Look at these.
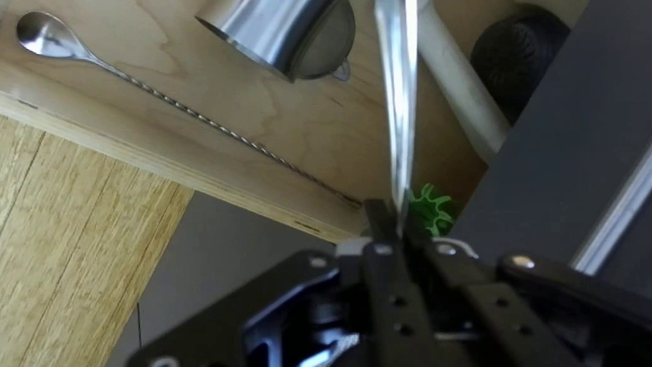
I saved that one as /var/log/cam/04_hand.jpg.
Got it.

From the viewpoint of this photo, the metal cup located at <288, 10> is 29 cm away.
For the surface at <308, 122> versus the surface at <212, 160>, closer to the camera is the surface at <212, 160>.
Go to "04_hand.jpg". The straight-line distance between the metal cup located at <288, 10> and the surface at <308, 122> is 11 cm.
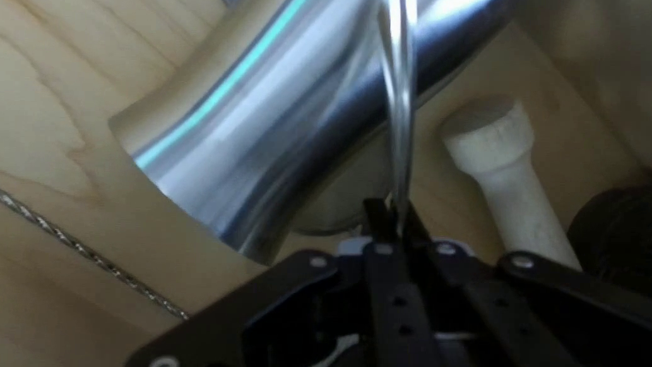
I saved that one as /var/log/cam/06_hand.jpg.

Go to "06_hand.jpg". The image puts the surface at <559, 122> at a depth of 26 cm.
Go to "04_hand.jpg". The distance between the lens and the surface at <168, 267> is 83 cm.
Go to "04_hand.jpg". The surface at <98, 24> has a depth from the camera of 31 cm.
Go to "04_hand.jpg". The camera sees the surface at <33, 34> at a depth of 30 cm.
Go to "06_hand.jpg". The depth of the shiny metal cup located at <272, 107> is 13 cm.
